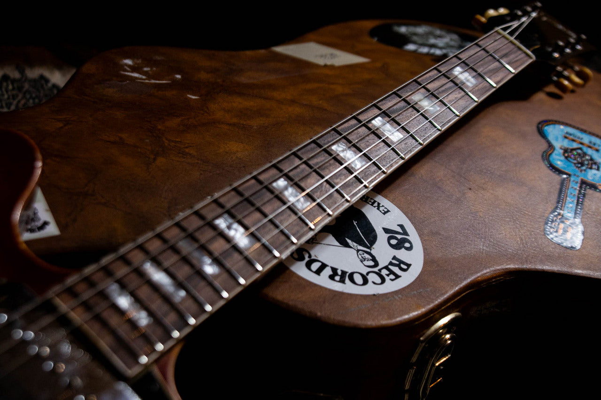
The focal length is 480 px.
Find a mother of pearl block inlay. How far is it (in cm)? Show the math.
Pixel: (128, 304)
Edges: (108, 286), (148, 323)
Size in the image = sqrt((148 - 108)^2 + (323 - 286)^2) = 54 px
Actual size: about 2.8 cm
Distance = focal length * actual size / size in the image = 480 * 2.8 / 54 = 24.9 cm
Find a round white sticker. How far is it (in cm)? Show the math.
Pixel: (363, 250)
Edges: (286, 265), (418, 238)
Size in the image = sqrt((418 - 286)^2 + (265 - 238)^2) = 135 px
Actual size: about 9.2 cm
Distance = focal length * actual size / size in the image = 480 * 9.2 / 135 = 32.7 cm
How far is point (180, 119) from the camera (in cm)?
40.1
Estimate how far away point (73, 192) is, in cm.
32.0
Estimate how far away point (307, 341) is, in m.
0.304
